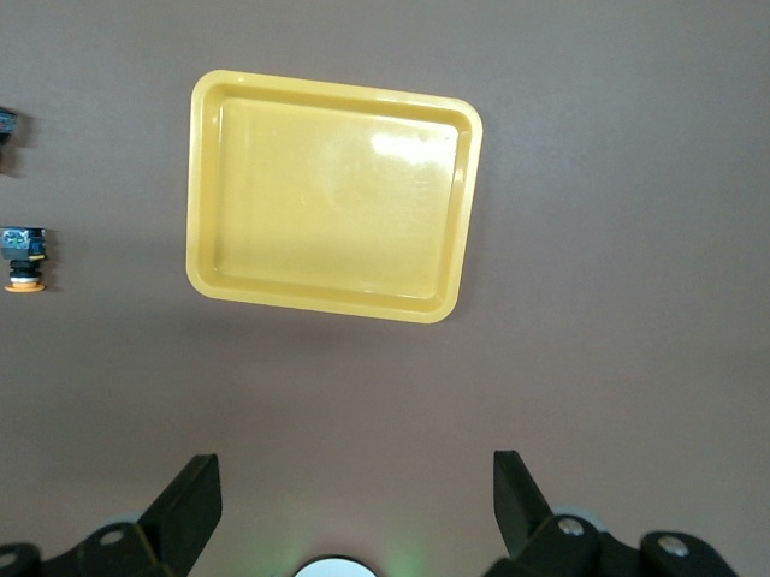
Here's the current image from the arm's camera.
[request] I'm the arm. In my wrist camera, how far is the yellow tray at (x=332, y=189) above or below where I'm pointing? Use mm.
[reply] up by 135 millimetres
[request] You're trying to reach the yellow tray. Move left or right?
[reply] left
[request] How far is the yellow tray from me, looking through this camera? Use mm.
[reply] 564 millimetres
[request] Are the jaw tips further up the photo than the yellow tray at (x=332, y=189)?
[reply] no
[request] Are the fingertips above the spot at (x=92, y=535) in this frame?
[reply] yes
